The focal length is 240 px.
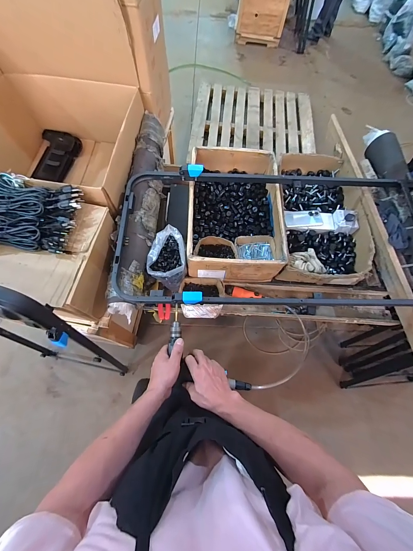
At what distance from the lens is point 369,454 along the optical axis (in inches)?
54.23

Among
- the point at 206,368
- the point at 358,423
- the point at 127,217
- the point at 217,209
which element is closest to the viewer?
the point at 206,368

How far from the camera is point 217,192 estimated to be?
3.381 ft

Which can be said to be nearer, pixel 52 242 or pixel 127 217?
pixel 52 242

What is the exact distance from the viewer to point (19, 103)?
3.342ft

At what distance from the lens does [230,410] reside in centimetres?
52.2

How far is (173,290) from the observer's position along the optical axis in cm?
91.9

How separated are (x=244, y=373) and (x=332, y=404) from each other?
1.957 feet

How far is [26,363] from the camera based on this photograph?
4.863 ft

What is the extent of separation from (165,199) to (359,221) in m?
0.855

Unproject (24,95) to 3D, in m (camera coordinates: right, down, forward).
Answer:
(-0.777, -0.770, 1.007)

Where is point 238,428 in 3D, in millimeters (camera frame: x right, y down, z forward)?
(69, 322, 501)

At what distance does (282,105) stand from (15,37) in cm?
219.3

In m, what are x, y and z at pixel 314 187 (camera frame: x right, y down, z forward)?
(0.498, -0.408, 1.083)

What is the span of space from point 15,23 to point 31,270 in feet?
2.822

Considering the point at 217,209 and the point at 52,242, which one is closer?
the point at 52,242

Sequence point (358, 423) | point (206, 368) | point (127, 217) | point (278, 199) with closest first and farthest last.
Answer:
1. point (206, 368)
2. point (127, 217)
3. point (278, 199)
4. point (358, 423)

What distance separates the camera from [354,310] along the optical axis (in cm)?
98.2

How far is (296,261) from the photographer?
86.2 centimetres

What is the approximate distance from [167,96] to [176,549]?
5.152 ft

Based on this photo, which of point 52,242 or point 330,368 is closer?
point 52,242

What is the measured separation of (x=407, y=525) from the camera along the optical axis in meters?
0.294

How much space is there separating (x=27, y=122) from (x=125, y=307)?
3.398 feet
